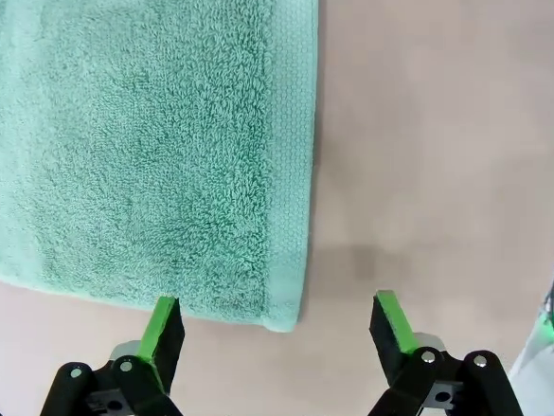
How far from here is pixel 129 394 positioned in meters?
0.079

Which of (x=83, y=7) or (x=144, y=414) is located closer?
(x=144, y=414)

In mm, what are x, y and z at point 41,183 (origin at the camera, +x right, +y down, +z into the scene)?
(-129, -14, 157)

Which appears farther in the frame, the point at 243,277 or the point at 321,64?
the point at 243,277

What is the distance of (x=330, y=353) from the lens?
0.572ft

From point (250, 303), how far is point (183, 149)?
8.1cm

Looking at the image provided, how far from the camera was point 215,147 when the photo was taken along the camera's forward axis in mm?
138

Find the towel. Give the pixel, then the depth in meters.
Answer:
[146,135], 0.140 meters

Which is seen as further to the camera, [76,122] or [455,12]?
[76,122]

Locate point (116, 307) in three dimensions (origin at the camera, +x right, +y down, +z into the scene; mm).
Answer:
(-95, 59, 182)

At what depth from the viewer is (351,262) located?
0.498 ft

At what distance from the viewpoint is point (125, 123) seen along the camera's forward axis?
13.9cm

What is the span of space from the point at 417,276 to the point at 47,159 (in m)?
0.194

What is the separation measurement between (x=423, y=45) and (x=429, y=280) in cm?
10.5

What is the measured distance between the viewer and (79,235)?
0.543 feet

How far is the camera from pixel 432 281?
15.1 centimetres

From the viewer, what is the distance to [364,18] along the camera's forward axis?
113 millimetres

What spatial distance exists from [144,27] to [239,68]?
0.151ft
